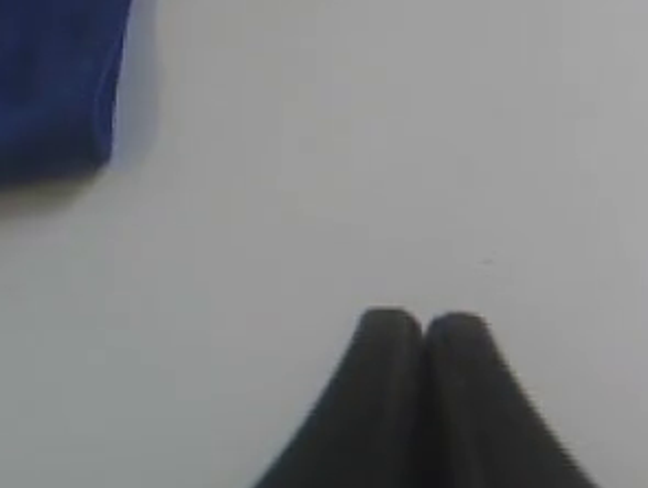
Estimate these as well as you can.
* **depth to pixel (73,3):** 46.6 cm
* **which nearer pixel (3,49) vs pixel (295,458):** Pixel (295,458)
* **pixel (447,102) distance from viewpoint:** 42.1 cm
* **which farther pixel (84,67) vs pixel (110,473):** Pixel (84,67)
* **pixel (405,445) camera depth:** 9.2 cm
